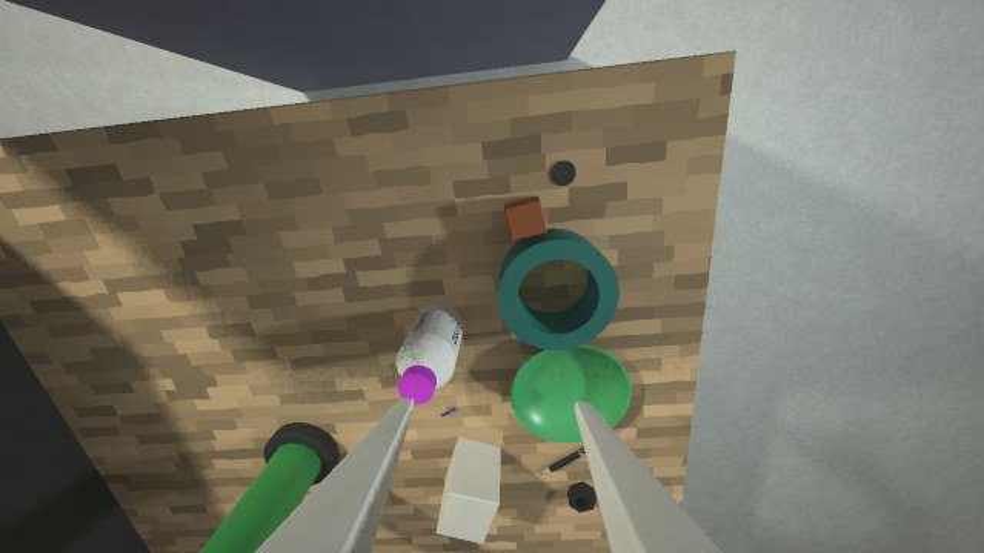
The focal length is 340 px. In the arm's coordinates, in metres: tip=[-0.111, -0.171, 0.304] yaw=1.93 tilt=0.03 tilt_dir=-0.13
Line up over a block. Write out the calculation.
Block: pixel (525, 218)
Going straight down, the gripper lands at: (499, 249)
Error right in the picture ≈ 0.022 m
Error up in the picture ≈ 0.039 m
Picture right, in the arm's axes = (cos(yaw), sin(yaw)) = (cos(1.93), sin(1.93)) = (-0.352, 0.936)
Picture up, in the arm's axes = (-sin(yaw), cos(yaw)) = (-0.936, -0.352)
Move = error right × picture right + error up × picture up = 0.022 × (-0.352, 0.936) + 0.039 × (-0.936, -0.352) = (-0.044, 0.007) m
Target = tip + move = (-0.111, -0.171) + (-0.044, 0.007) = (-0.155, -0.164) m
Distance to move = √((-0.044)² + 0.007²) = 0.045 m
Lined up to begin with (within 0.02 m)? 0.045 ≥ 0.02, so no
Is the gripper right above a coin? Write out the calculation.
Coin: pixel (563, 172)
Going straight down, the gripper lands at: (499, 249)
Error right in the picture ≈ 0.059 m
Error up in the picture ≈ 0.077 m
Picture right, in the arm's axes = (cos(yaw), sin(yaw)) = (cos(1.93), sin(1.93)) = (-0.352, 0.936)
Picture up, in the arm's axes = (-sin(yaw), cos(yaw)) = (-0.936, -0.352)
Move = error right × picture right + error up × picture up = 0.059 × (-0.352, 0.936) + 0.077 × (-0.936, -0.352) = (-0.093, 0.028) m
Target = tip + move = (-0.111, -0.171) + (-0.093, 0.028) = (-0.204, -0.143) m
Distance to move = √((-0.093)² + 0.028²) = 0.097 m
Lined up (within 0.02 m)? 0.097 ≥ 0.02, so no
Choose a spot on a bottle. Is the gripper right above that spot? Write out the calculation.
Bottle: pixel (429, 352)
Going straight down, the gripper lands at: (499, 249)
Error right in the picture ≈ -0.058 m
Error up in the picture ≈ -0.070 m
Picture right, in the arm's axes = (cos(yaw), sin(yaw)) = (cos(1.93), sin(1.93)) = (-0.352, 0.936)
Picture up, in the arm's axes = (-sin(yaw), cos(yaw)) = (-0.936, -0.352)
Move = error right × picture right + error up × picture up = -0.058 × (-0.352, 0.936) + (-0.070) × (-0.936, -0.352) = (0.086, -0.030) m
Target = tip + move = (-0.111, -0.171) + (0.086, -0.030) = (-0.025, -0.201) m
Distance to move = √(0.086² + (-0.030)²) = 0.091 m
Lined up (within 0.02 m)? 0.091 ≥ 0.02, so no
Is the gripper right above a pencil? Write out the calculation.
Pencil: pixel (565, 461)
Going straight down, the gripper lands at: (499, 249)
Error right in the picture ≈ 0.088 m
Error up in the picture ≈ -0.278 m
Picture right, in the arm's axes = (cos(yaw), sin(yaw)) = (cos(1.93), sin(1.93)) = (-0.352, 0.936)
Picture up, in the arm's axes = (-sin(yaw), cos(yaw)) = (-0.936, -0.352)
Move = error right × picture right + error up × picture up = 0.088 × (-0.352, 0.936) + (-0.278) × (-0.936, -0.352) = (0.229, 0.180) m
Target = tip + move = (-0.111, -0.171) + (0.229, 0.180) = (0.118, 0.009) m
Distance to move = √(0.229² + 0.180²) = 0.291 m
Lined up (within 0.02 m)? 0.291 ≥ 0.02, so no
